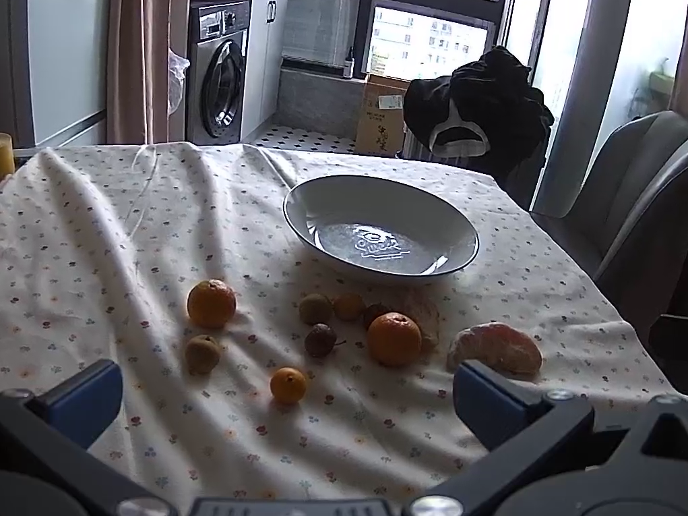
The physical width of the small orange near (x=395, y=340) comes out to 4.0 cm.
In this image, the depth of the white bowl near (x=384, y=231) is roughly 53.1 cm.
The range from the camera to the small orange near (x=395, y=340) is 35.3 cm.
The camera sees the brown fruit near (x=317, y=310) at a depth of 39.0 cm.
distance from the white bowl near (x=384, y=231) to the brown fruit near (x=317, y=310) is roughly 17.5 cm
